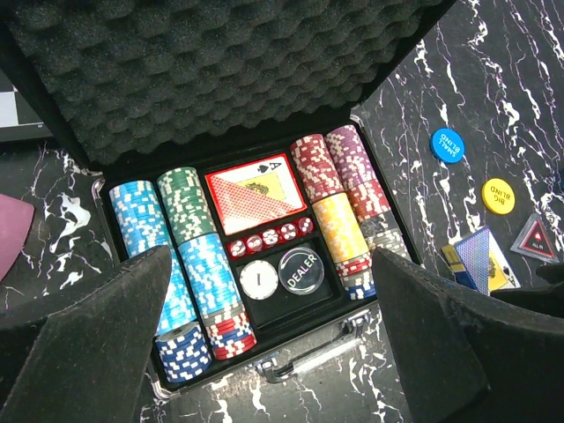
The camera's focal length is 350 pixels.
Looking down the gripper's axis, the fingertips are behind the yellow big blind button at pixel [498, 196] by 9.4 inches.
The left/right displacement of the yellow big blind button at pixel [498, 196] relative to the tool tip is 12.1 inches right.
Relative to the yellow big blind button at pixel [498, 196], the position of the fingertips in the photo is lower.
